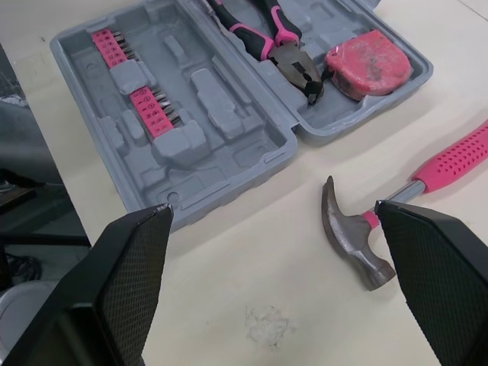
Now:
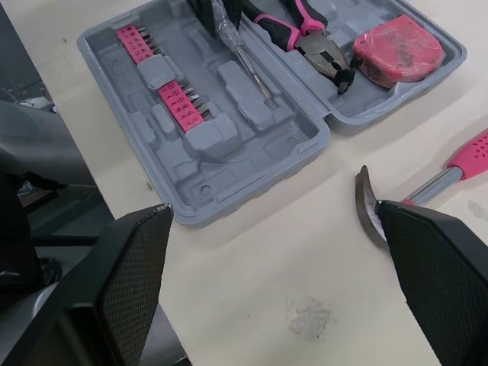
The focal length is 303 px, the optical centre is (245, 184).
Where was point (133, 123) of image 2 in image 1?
[101, 128]
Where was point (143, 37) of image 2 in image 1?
[118, 42]
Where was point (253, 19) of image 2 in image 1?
[229, 28]
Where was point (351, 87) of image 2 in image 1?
[322, 98]
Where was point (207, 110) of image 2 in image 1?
[178, 117]
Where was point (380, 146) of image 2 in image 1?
[348, 158]
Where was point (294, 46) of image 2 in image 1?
[268, 56]
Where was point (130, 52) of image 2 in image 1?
[103, 56]
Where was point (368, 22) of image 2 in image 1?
[341, 35]
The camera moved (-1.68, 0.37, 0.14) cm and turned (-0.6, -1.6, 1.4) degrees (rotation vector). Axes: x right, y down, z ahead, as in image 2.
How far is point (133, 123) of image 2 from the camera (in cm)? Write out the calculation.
Same point in image 1: (101, 128)
Lens distortion: small
Corrected for the turn = (101, 128) rotated by (0.6, 1.6, -1.4) degrees = (110, 129)
Disparity in x = 110 - 133 = -23 px
Pixels from centre = 110 - 245 = -135 px
Depth = (focal length × move right - pixels from centre × move ahead) / disparity = (303 × (-1.68) - (-135) × 0.14) / (-23) = (-509.04 - (-18.9)) / (-23) = -490.14 / (-23) = 21.3 cm
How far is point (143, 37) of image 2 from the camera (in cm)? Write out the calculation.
Same point in image 1: (118, 42)
Lens distortion: small
Corrected for the turn = (118, 42) rotated by (0.6, 1.6, -1.4) degrees = (124, 43)
Disparity in x = 124 - 143 = -19 px
Pixels from centre = 124 - 245 = -121 px
Depth = (focal length × move right - pixels from centre × move ahead) / disparity = (303 × (-1.68) - (-121) × 0.14) / (-19) = (-509.04 - (-16.94)) / (-19) = -492.1 / (-19) = 25.9 cm
